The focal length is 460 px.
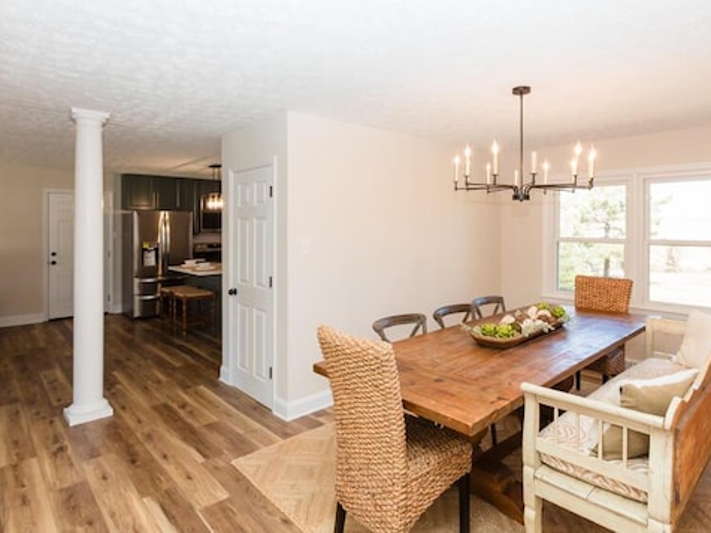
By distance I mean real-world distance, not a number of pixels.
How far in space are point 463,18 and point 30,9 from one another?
5.81 ft

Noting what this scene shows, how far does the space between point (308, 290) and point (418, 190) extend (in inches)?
59.7

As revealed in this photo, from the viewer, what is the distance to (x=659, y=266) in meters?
4.10

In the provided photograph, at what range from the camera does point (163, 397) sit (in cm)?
396

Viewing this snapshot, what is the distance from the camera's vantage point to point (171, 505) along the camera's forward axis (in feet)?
8.00

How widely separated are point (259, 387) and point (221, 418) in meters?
0.41

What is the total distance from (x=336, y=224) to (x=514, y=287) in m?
2.49

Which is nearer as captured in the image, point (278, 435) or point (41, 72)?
point (41, 72)

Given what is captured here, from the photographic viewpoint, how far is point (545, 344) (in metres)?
2.62

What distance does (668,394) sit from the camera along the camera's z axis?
155cm

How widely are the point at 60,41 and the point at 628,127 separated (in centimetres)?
399

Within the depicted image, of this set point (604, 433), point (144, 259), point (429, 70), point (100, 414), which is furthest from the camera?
point (144, 259)

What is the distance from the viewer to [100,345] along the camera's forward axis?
143 inches

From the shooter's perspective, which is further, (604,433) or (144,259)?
(144,259)

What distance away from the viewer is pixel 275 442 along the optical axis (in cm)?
312

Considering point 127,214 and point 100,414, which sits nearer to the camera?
point 100,414

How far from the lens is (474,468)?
244 centimetres

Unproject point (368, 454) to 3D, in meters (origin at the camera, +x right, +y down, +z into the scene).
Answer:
(0.06, 0.76, 1.87)

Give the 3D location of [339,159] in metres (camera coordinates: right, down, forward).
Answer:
(-0.12, -0.86, 3.71)

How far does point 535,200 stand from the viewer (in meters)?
4.92

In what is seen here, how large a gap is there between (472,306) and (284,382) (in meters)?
1.55

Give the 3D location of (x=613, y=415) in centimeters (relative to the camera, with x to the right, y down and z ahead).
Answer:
(92, 54, 158)

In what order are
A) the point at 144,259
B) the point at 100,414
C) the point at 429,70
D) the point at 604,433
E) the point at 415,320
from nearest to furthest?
the point at 604,433 → the point at 429,70 → the point at 415,320 → the point at 100,414 → the point at 144,259
